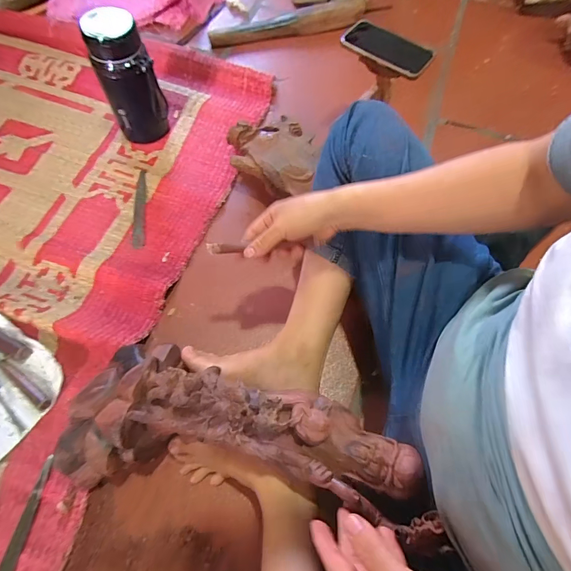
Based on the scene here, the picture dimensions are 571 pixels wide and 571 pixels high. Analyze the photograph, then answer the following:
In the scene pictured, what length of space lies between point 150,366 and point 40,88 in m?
0.724

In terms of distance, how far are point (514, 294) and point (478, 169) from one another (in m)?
0.124

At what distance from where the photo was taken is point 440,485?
0.282m

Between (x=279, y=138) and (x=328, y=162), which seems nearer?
(x=328, y=162)

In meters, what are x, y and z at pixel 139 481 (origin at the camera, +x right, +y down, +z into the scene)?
(-0.200, 0.268, 0.498)

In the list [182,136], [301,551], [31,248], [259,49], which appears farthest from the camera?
[259,49]

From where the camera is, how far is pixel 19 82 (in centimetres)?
80.3

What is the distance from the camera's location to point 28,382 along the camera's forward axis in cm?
54.2

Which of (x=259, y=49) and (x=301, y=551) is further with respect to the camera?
(x=259, y=49)

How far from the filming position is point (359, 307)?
58.0 cm

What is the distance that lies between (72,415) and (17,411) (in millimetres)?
156

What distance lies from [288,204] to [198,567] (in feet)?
1.527

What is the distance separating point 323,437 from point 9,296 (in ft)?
1.816

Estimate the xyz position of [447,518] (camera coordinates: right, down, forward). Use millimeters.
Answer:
(127, 182, 285)

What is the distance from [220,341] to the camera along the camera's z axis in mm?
582

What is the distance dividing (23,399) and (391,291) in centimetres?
54.3

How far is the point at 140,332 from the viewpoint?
57.6cm

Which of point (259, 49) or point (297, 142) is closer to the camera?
point (297, 142)

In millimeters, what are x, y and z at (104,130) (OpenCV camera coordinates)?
(-376, -322, 757)

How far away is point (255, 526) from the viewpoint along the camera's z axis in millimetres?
484

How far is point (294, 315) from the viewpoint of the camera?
1.652ft

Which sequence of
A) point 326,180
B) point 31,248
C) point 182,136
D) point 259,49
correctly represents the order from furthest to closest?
point 259,49, point 182,136, point 31,248, point 326,180

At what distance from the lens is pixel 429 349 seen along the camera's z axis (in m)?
0.387
